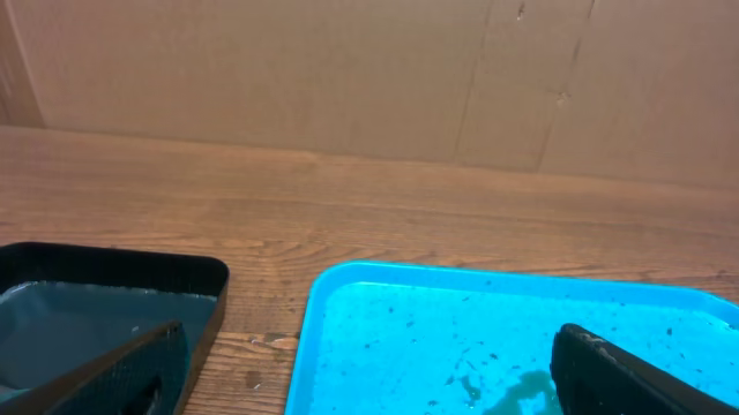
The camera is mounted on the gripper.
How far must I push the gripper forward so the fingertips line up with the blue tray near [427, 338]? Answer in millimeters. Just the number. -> 155
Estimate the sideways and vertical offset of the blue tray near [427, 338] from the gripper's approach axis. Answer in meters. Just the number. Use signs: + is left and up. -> -0.046, -0.155
